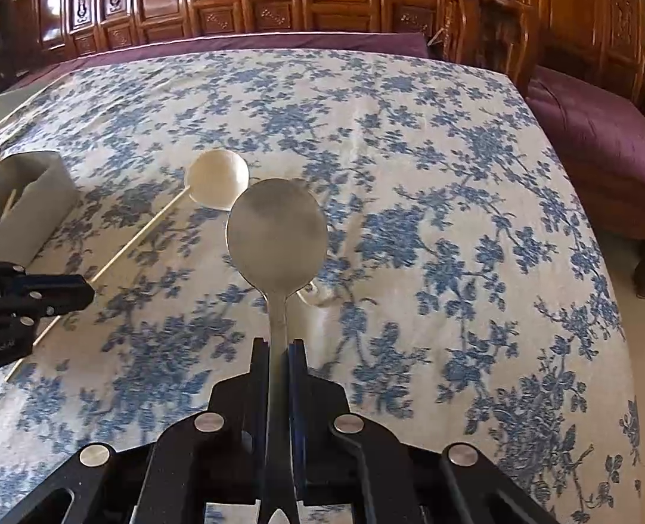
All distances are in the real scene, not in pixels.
Please estimate how far point (87, 52) lies from point (152, 237). A rough figure will do.
1647 millimetres

Determine the distance from point (365, 182) to point (358, 328). A rough figure will do.
147 millimetres

Which of point (365, 182) and point (152, 237) is at the greater distance from the camera?
point (365, 182)

What's the spatial distance between point (194, 167) and point (566, 380)? A rough figure will do.
330 millimetres

Find the distance between point (87, 52) and the camera. A rough figure will do.
1239 millimetres

